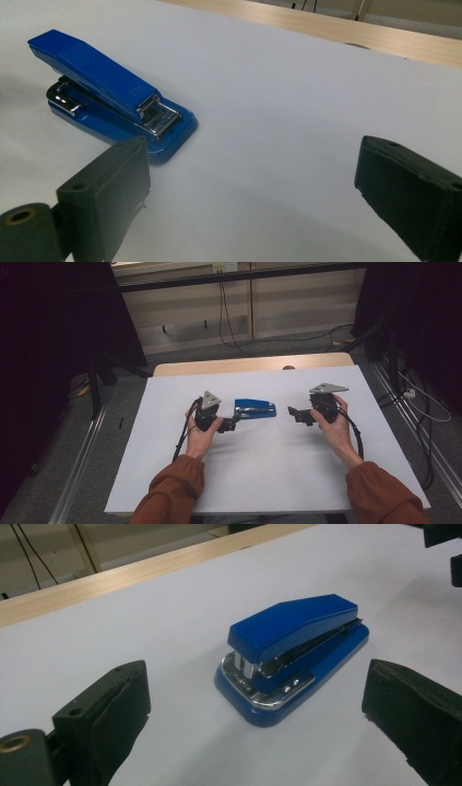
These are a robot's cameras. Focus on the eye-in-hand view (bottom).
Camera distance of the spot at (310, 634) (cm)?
14.8
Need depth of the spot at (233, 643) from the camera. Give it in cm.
13.0
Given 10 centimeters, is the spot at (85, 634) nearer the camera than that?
No
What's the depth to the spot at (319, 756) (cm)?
13.6
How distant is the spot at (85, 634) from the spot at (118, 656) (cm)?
4.5
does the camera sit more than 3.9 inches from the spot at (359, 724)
Yes
